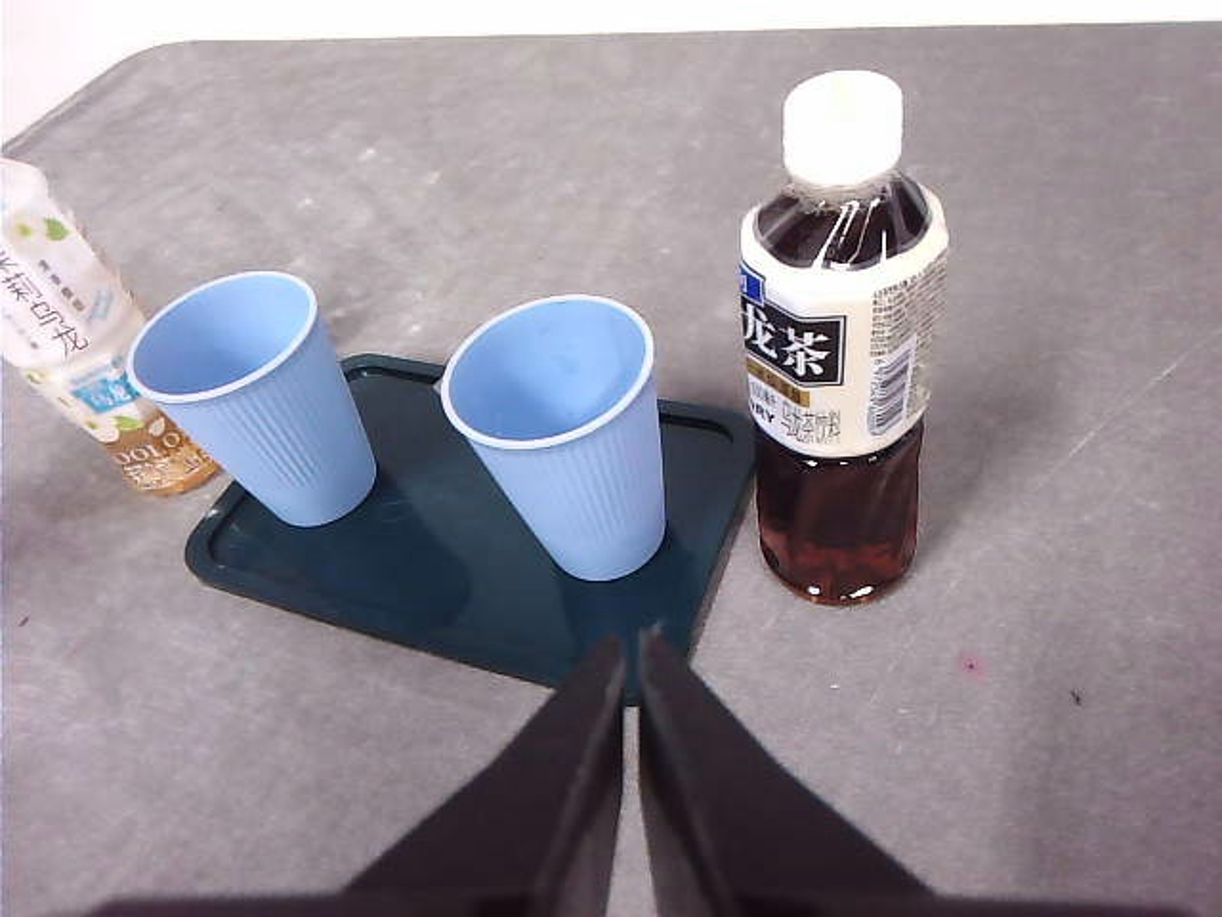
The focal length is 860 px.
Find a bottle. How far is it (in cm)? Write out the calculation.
Position in the image: (842, 272)
Opposite edges: (743, 337), (930, 337)
Span in pixels = 930 - 743 = 187 px
Real span ≈ 5.6 cm
Distance from the camera = focal length * real span / span in pixels = 860 * 5.6 / 187 = 25.8 cm
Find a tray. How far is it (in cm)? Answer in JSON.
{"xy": [430, 568], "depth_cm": 40.8}
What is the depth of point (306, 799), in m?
0.348
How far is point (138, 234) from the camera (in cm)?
66.8
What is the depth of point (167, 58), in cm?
89.4
